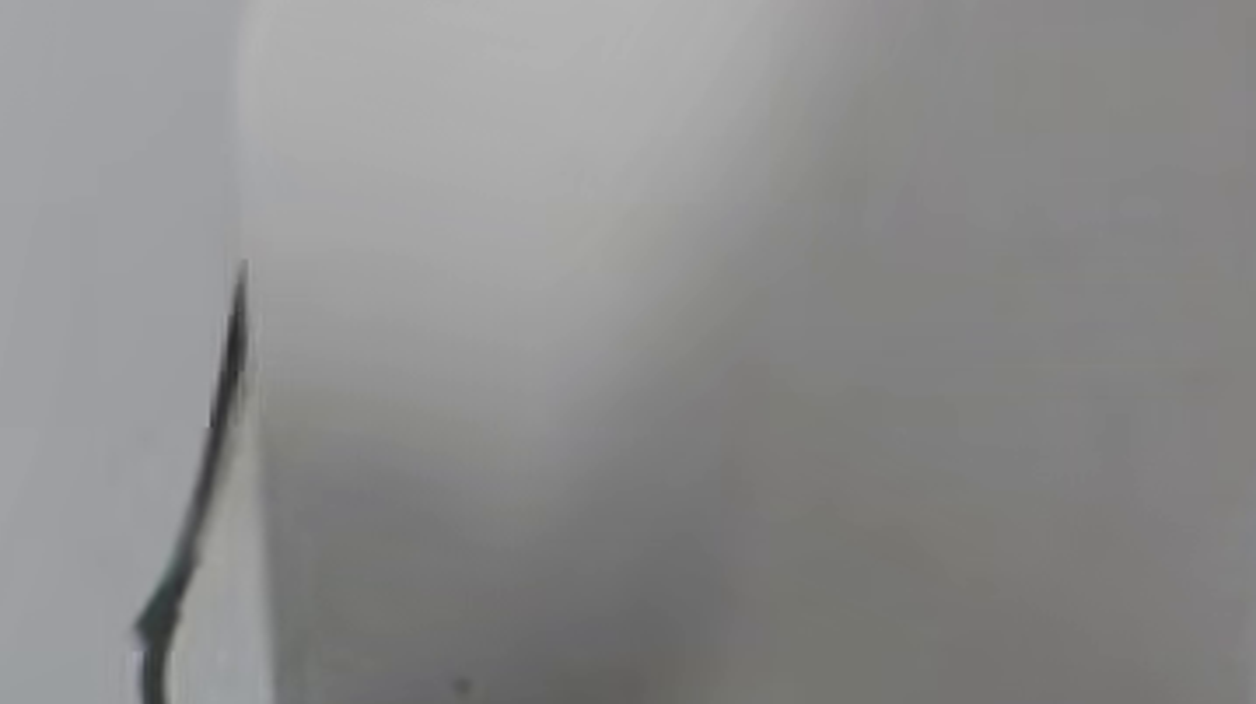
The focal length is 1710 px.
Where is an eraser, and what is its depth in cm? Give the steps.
Location: (764, 457)
Edge pixels: (271, 628), (1254, 628)
Apparent span = 1254 - 271 = 983 px
True span ≈ 6.0 cm
Distance from the camera = focal length × true span / apparent span = 1710 × 6.0 / 983 = 10.4 cm
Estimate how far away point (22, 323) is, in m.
0.185
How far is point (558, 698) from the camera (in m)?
0.104
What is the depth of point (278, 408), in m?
0.101
